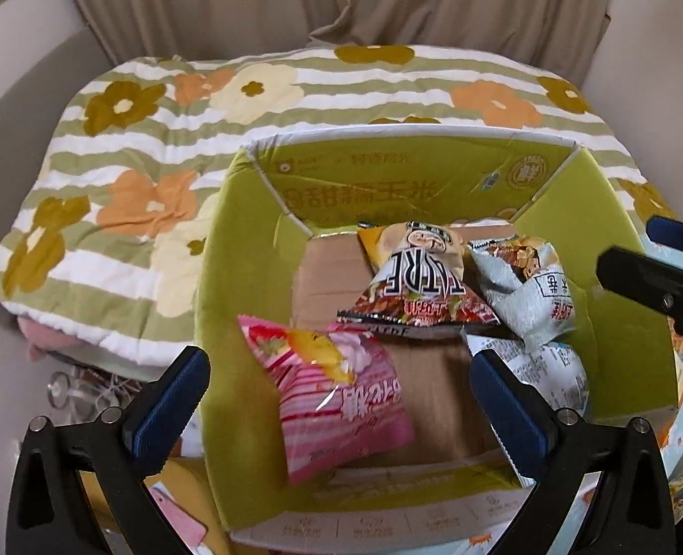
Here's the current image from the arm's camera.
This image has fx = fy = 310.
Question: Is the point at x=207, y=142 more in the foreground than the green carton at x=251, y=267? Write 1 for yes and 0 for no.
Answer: 0

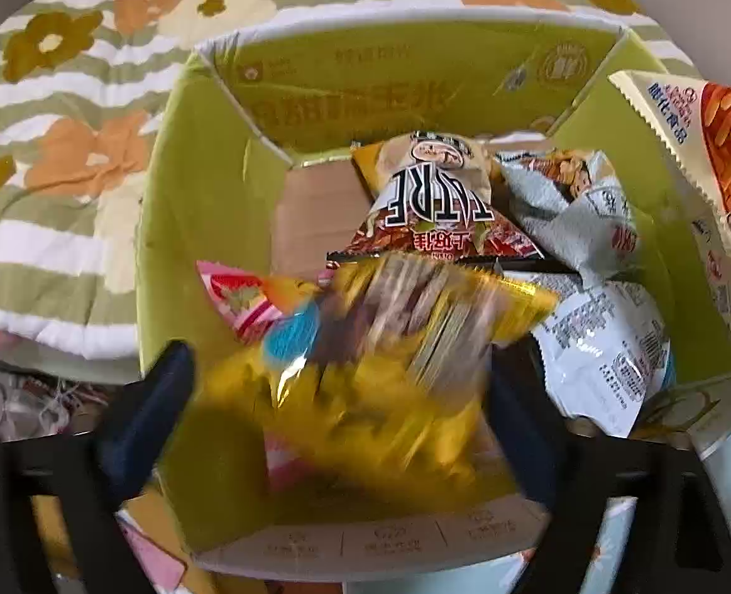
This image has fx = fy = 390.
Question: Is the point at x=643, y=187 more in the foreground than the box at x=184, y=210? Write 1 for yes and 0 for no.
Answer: 0

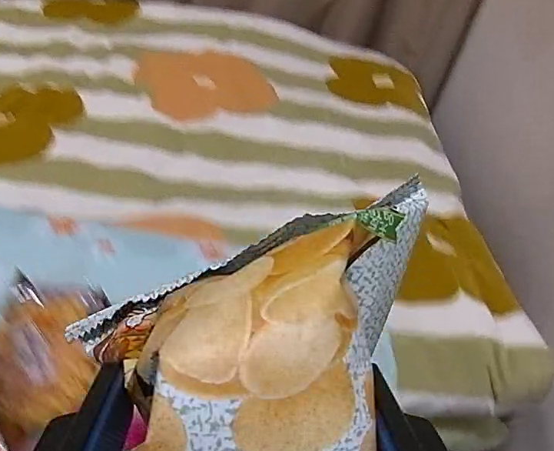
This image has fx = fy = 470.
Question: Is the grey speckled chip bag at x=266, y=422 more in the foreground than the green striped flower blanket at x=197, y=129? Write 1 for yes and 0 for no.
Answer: 1

